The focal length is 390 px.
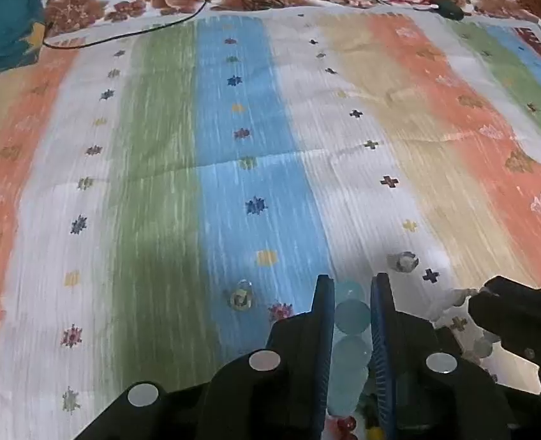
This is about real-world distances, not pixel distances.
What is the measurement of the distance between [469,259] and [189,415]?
0.341m

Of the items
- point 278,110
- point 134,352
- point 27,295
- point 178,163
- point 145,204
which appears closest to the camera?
point 134,352

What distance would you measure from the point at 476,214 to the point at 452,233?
45 mm

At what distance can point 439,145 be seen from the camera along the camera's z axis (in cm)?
44.0

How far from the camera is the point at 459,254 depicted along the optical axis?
34.8 centimetres

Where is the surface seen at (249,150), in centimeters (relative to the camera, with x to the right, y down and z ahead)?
(-2.5, -7.8, 44.2)

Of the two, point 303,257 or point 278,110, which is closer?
point 303,257

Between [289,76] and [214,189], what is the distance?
0.231 m

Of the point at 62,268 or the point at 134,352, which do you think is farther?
the point at 62,268

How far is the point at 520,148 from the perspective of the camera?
1.469ft

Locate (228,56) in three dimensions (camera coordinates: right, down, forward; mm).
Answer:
(-73, -250, 573)

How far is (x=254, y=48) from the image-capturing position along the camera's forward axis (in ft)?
1.927

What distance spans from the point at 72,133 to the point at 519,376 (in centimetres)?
55.8

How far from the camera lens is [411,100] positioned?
50.1cm

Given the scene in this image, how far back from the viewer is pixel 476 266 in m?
0.339

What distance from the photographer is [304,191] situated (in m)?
0.401

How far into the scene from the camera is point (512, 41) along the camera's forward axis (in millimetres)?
675

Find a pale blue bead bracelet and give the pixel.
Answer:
(351, 350)
